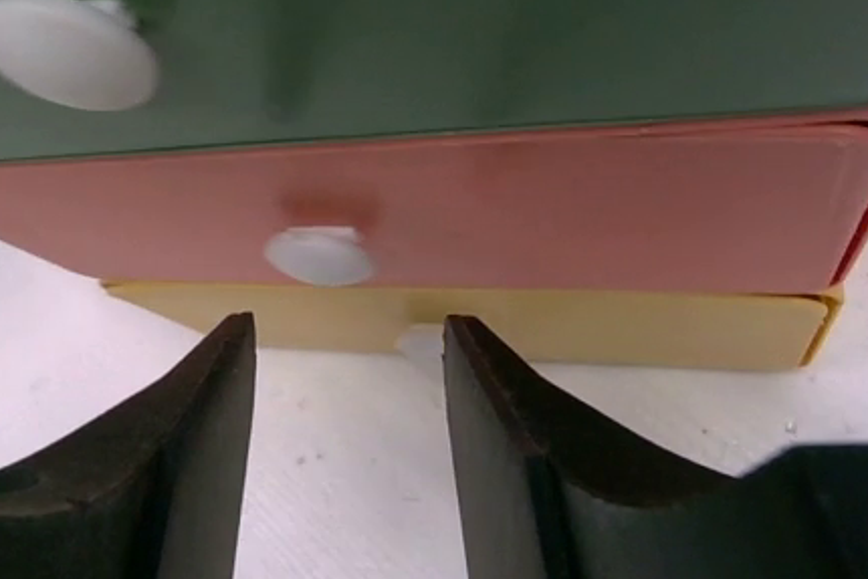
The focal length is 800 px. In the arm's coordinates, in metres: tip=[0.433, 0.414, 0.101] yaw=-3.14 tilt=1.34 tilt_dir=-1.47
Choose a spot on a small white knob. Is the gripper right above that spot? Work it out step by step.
Small white knob: pixel (69, 51)
Where the gripper would land: (488, 444)
Gap right in the picture ≈ -0.006 m
Gap up in the picture ≈ 0.016 m
Picture right, in the arm's axes = (cos(yaw), sin(yaw)) = (cos(-3.14), sin(-3.14)) = (-1.000, -0.002)
Picture up, in the arm's axes = (-sin(yaw), cos(yaw)) = (0.002, -1.000)
Move = gap right * picture right + gap up * picture up = -0.006 * (-1.000, -0.002) + 0.016 * (0.002, -1.000) = (0.006, -0.016) m
Target = tip + move = (0.433, 0.414) + (0.006, -0.016) = (0.439, 0.398) m
Length of the move = sqrt(0.006^2 + (-0.016)^2) = 0.017 m
Lined up (within 0.02 m)? 0.017 < 0.02, so yes
